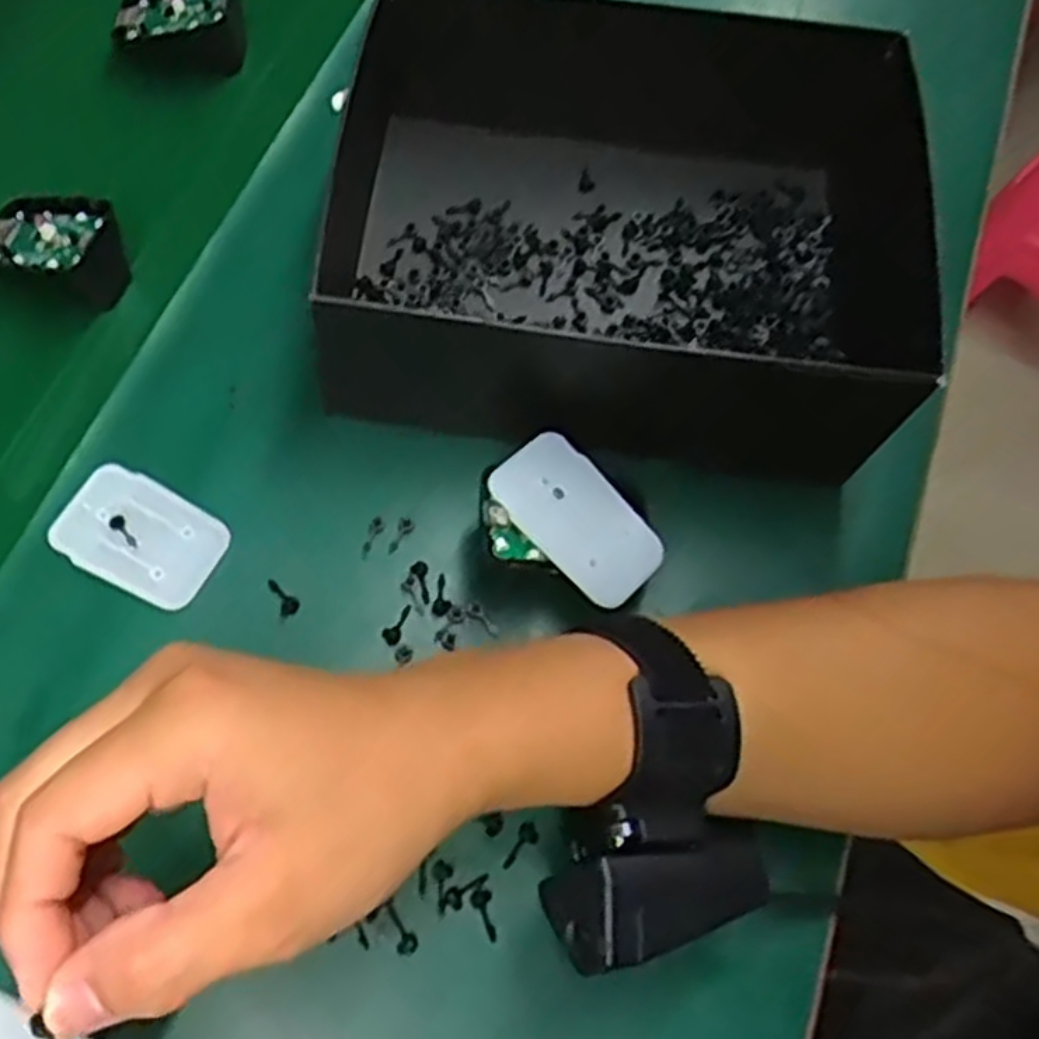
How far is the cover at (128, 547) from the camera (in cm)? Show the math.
Endpoints: (73, 496), (207, 580)
True size: about 6.6 cm
Size in pixels = sqrt((207 - 73)^2 + (580 - 496)^2) = 158 px
Focal length: about 980 px
Distance = focal length * true size / size in pixels = 980 * 6.6 / 158 = 40.9 cm
